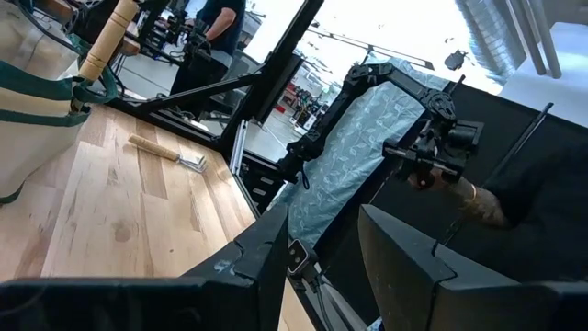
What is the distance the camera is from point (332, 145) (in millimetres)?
2493

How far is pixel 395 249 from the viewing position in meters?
0.073

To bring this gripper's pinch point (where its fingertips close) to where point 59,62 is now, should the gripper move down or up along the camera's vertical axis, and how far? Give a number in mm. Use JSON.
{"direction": "up", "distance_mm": 130}

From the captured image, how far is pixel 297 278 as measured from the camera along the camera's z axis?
47.4 centimetres

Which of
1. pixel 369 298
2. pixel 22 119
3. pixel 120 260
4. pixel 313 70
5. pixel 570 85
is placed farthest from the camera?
pixel 313 70

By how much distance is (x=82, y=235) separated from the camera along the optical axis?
0.310 m

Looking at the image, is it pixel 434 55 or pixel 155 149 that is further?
pixel 434 55

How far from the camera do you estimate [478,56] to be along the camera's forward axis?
3555 mm

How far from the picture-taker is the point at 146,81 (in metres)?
3.134

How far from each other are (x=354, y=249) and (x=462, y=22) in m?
3.023

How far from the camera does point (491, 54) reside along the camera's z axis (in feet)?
11.430

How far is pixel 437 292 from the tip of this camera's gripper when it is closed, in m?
0.056

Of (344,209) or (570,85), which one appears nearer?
(344,209)

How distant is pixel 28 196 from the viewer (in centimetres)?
31.1

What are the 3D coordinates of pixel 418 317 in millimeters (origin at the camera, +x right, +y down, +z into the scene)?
(26, 32, 63)

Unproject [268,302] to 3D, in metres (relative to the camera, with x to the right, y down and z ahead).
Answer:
(-0.007, 0.033, 0.073)

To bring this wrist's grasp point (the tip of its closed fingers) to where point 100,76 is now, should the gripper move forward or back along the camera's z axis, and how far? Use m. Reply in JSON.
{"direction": "forward", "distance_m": 0.222}

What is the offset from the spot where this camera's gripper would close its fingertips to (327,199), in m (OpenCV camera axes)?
(0.248, 0.233, 2.329)

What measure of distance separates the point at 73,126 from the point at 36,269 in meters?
0.155

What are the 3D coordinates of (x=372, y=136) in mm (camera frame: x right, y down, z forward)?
(577, -239, 2244)

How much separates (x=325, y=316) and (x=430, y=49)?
4061mm

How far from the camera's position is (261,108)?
81.0cm

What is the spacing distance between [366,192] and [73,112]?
220.5cm

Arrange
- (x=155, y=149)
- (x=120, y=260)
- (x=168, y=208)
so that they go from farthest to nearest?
(x=155, y=149) > (x=168, y=208) > (x=120, y=260)

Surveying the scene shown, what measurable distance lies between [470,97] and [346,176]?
995 mm

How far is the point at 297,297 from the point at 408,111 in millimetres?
1950

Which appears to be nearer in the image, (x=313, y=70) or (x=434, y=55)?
(x=434, y=55)
